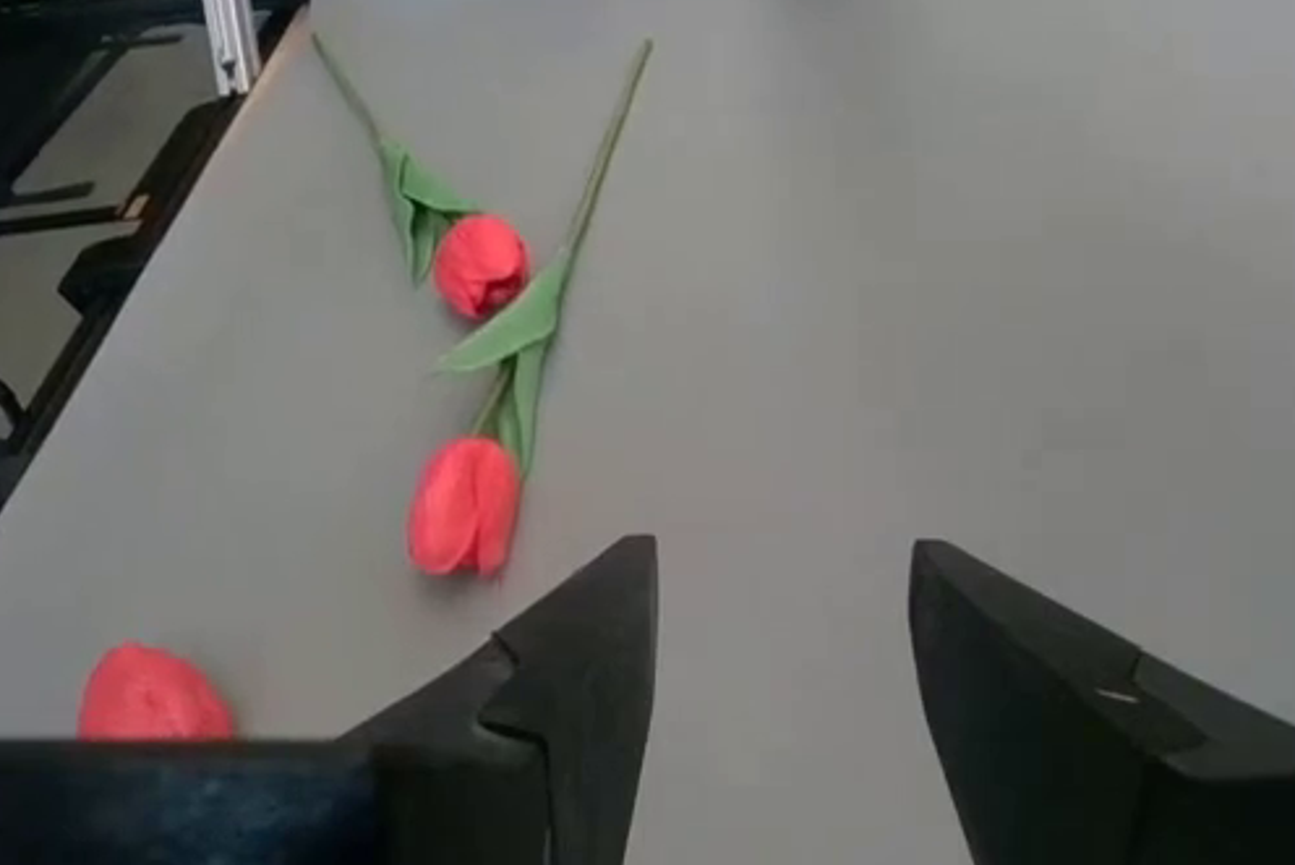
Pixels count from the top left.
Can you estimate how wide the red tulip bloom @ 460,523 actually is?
3.3 cm.

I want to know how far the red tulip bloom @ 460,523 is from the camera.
25.3 cm.

